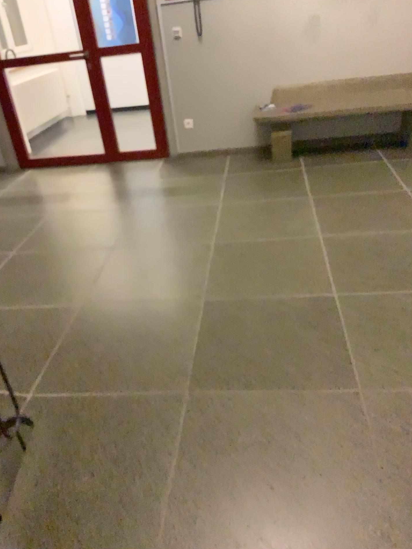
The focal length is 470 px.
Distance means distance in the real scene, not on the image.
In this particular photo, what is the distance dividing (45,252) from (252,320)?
66.2 inches

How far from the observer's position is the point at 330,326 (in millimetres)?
2184

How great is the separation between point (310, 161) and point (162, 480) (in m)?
3.37

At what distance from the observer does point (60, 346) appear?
7.55 ft

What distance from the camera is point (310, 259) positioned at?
274 cm

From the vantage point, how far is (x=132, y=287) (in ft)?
8.84

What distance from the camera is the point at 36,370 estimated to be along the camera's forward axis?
216cm

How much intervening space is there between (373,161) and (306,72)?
1065mm

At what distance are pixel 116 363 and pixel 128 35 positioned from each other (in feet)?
11.9

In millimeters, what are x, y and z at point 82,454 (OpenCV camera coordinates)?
(-453, 660, 1715)

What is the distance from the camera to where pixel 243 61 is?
431cm

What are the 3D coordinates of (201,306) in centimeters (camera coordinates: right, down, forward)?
(-2, 17, 245)

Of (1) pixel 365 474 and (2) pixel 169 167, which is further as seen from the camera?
(2) pixel 169 167

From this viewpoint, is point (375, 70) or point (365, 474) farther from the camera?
point (375, 70)

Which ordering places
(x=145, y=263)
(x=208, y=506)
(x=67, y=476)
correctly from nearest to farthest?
(x=208, y=506) → (x=67, y=476) → (x=145, y=263)

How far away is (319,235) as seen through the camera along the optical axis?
3.00 meters

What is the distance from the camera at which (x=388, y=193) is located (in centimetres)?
344

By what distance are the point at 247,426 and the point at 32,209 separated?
9.95 feet

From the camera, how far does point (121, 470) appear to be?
1640 millimetres

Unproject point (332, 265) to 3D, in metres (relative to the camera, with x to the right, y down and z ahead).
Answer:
(0.72, -0.05, 2.65)

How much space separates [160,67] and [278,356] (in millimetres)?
3434

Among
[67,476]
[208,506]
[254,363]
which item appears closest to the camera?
[208,506]

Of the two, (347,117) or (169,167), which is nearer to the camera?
(347,117)
